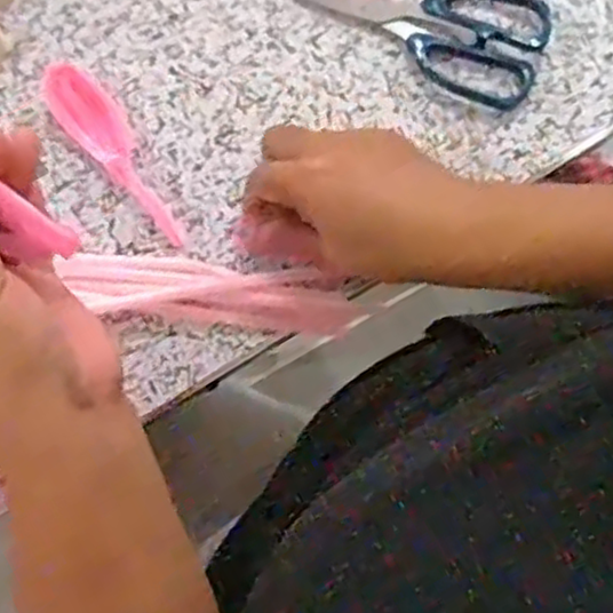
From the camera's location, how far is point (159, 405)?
0.447 metres

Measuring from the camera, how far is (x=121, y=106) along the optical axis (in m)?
0.470

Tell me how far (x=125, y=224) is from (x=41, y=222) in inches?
5.12

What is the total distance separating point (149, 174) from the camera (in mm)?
465

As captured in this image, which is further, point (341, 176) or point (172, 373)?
point (172, 373)

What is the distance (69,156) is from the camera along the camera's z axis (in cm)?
47.1

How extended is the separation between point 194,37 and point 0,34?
120 mm

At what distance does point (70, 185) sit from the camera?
0.469m

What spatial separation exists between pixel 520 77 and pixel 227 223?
192 mm

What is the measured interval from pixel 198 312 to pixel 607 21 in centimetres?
29.6

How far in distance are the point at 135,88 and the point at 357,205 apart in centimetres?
17.5

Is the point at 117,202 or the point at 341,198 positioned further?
the point at 117,202

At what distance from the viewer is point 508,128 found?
457 mm

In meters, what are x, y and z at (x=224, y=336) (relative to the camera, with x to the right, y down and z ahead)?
(-0.046, 0.017, 0.450)

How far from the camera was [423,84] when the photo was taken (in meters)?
0.463

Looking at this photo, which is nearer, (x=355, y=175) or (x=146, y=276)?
(x=355, y=175)

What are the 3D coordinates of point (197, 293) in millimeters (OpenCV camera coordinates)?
(-62, -8, 449)

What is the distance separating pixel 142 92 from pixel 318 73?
0.347 ft

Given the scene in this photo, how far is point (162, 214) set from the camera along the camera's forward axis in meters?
0.460

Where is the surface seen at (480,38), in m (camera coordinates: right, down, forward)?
(0.102, -0.157, 0.457)

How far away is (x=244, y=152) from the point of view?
1.529ft
